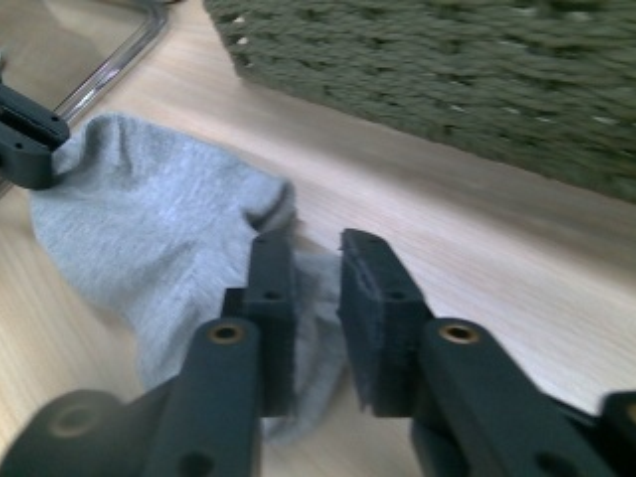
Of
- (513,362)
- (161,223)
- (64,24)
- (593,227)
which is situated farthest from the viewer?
(64,24)

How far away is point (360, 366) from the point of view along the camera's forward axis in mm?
85

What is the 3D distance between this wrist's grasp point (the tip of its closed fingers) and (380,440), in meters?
0.055

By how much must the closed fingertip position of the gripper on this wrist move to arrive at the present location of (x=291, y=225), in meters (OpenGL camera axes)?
(-0.009, 0.011, -0.054)

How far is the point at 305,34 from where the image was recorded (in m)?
0.167

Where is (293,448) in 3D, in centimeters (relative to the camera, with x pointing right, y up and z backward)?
(-0.7, -6.0, -12.3)

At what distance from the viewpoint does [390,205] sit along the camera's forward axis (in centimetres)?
16.0

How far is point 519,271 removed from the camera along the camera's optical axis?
0.448 feet

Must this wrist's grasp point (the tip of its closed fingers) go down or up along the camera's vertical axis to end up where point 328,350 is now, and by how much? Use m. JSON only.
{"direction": "down", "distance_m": 0.024}

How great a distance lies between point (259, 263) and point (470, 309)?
0.248 feet

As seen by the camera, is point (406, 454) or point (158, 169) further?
point (158, 169)

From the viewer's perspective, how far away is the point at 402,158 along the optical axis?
170 mm

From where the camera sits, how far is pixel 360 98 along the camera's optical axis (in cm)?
17.5

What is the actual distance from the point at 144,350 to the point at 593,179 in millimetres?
147

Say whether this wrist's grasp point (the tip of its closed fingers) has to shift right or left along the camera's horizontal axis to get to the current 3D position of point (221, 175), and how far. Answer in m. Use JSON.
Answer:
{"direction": "left", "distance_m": 0.036}

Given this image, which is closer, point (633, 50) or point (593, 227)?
point (633, 50)

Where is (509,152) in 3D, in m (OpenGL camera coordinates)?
(0.064, 0.029, -0.151)

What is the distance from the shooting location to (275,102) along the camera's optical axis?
20.6cm

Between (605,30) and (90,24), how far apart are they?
1.070ft

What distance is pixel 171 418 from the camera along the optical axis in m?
0.051

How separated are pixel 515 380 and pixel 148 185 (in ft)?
0.501

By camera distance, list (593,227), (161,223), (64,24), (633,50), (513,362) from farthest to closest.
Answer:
1. (64,24)
2. (161,223)
3. (593,227)
4. (633,50)
5. (513,362)

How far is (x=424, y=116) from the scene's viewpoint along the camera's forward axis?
161 mm

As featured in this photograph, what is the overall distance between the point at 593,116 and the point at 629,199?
3.2 centimetres

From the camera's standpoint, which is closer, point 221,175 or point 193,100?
point 221,175

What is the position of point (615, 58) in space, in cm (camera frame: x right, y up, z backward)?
(7.1, 4.3, -11.0)
